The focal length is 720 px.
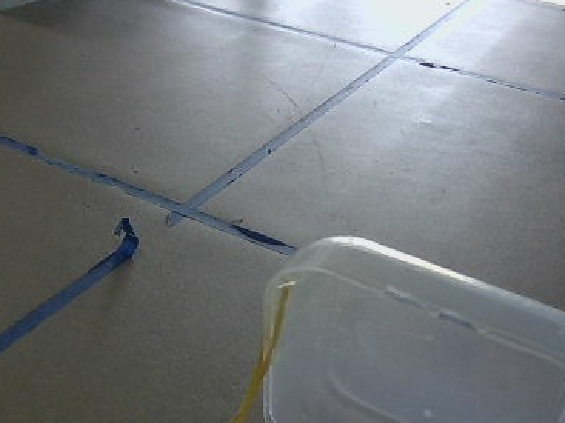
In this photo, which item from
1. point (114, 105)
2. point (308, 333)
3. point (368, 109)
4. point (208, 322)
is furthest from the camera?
point (368, 109)

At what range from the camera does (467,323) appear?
0.640 feet

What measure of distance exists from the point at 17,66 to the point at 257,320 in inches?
16.19

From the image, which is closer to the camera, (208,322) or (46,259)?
(208,322)

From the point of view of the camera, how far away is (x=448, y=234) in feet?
1.580

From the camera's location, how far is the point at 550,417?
8.77 inches

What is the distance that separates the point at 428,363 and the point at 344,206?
275 mm

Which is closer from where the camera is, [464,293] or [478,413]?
[464,293]

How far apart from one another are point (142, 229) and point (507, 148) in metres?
0.325

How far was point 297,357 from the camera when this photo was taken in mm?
241

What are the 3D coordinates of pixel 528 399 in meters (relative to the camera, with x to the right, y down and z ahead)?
(0.077, 0.059, 0.224)

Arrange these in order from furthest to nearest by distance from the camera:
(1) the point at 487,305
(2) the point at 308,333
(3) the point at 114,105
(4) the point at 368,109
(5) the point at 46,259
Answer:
(4) the point at 368,109
(3) the point at 114,105
(5) the point at 46,259
(2) the point at 308,333
(1) the point at 487,305

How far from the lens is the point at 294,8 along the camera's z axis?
912 mm

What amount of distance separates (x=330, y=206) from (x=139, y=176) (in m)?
0.138

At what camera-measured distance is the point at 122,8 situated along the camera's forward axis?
849 millimetres

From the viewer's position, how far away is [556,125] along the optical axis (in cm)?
66.1

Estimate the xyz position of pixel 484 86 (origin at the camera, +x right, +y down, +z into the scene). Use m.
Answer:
(0.205, -0.127, 0.732)

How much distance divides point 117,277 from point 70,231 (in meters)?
0.057

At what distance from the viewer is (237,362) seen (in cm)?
36.0

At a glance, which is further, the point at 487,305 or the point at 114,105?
the point at 114,105

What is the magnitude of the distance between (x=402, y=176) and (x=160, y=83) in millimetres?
252

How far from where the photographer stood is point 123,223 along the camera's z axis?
1.439 ft

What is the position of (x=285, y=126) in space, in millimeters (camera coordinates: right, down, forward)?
(3, -72, 606)
